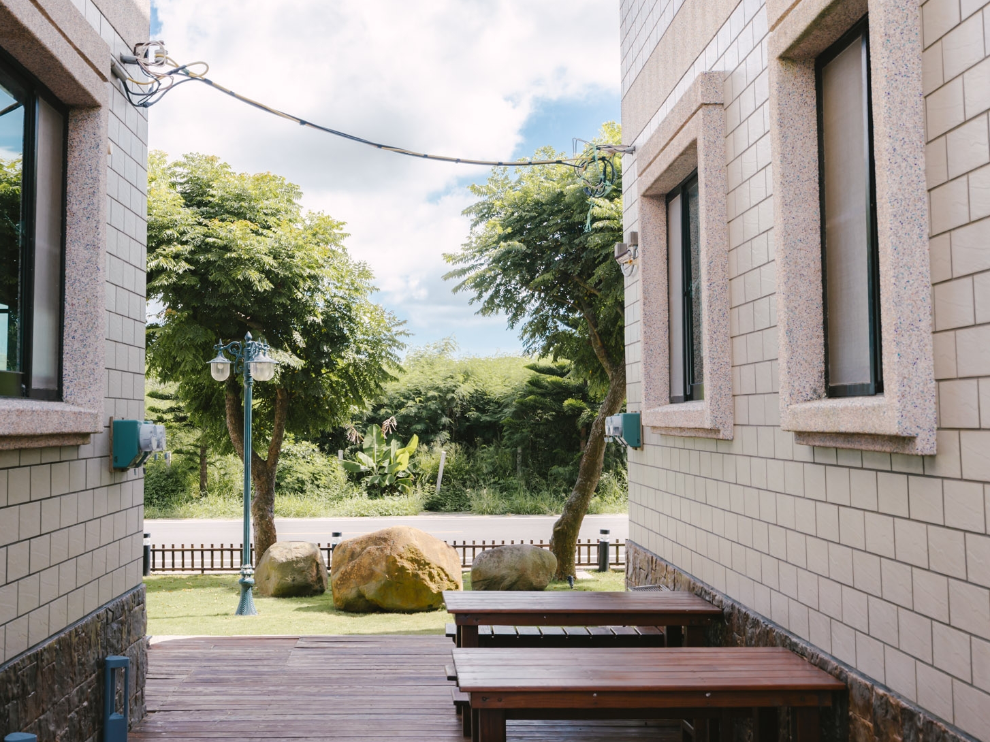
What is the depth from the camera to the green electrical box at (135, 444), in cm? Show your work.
Opposite edges: (111, 444), (166, 444)
Real span across the view ≈ 28.5 cm
Span in pixels = 166 − 111 = 55 px
Focal length ≈ 980 px
Depth = focal length × real span ÷ span in pixels = 980 × 28.5 ÷ 55 = 507.8 cm
